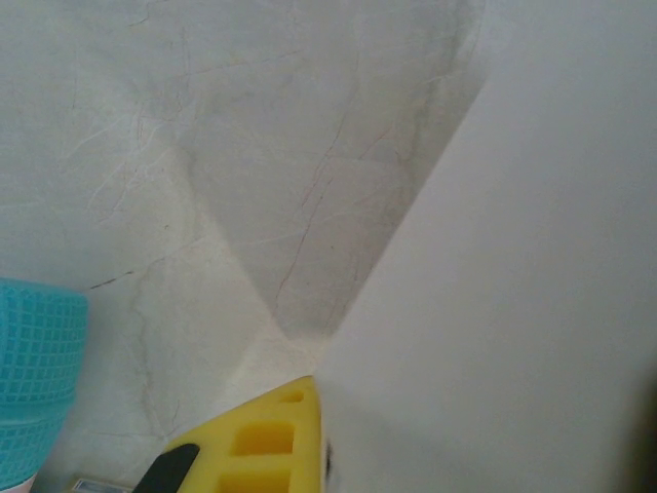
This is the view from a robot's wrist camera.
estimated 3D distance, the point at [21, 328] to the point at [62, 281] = 2 inches
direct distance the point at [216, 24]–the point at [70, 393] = 7 inches
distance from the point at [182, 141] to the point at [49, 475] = 6 inches
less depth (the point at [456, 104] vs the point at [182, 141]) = the point at [182, 141]
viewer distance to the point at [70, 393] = 5 inches
